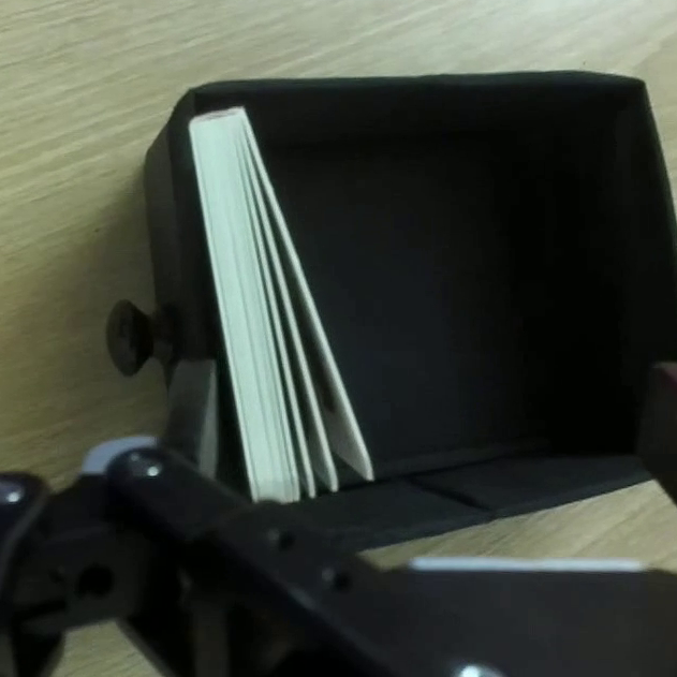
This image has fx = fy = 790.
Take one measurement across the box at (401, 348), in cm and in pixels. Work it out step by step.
True size ≈ 13.7 cm
Edges: (393, 78), (407, 538)
Apparent size = √((407 - 393)² + (538 - 78)²) = 460 px
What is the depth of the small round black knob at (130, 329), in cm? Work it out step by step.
True size ≈ 2.2 cm
Edges: (130, 302), (130, 374)
Apparent size = 374 - 302 = 72 px
Depth = focal length · true size / apparent size = 790 · 2.2 / 72 = 24.1 cm
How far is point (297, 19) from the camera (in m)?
0.304
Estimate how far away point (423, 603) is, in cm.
7.9
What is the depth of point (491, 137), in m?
0.315
